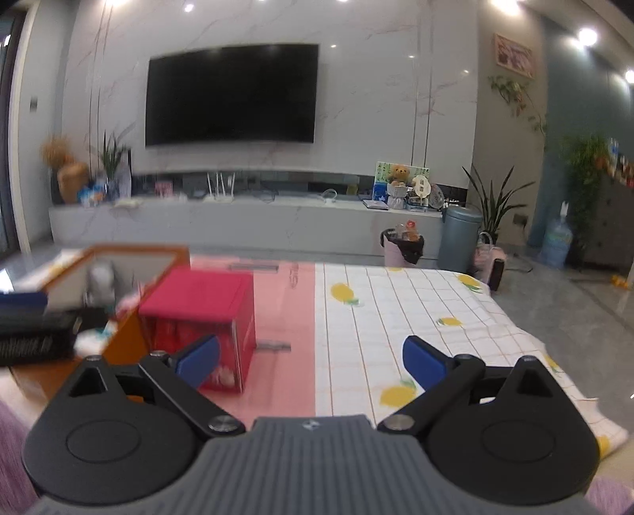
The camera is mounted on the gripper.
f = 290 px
Operator: What's the length of the vector from the lemon-print tablecloth at 428,313 to pixel 556,346 (cm)?
Robot: ~111 centimeters
Operator: For the log: distance between pixel 541,323 and pixel 80,218 (cm)?
Robot: ~315 centimeters
Operator: Which one is more distant from the lens: the lemon-print tablecloth at 428,313 or pixel 556,346?
Robot: pixel 556,346
Operator: How far off is pixel 199,104 from whoever took this picture (cm)?
Robot: ~163 centimeters
Operator: Which is farther away in this picture, pixel 159,73 or pixel 512,134?
Robot: pixel 512,134
Operator: How far away does pixel 541,323 sit from the point where this was shot (cm)?
Robot: ~120 centimeters
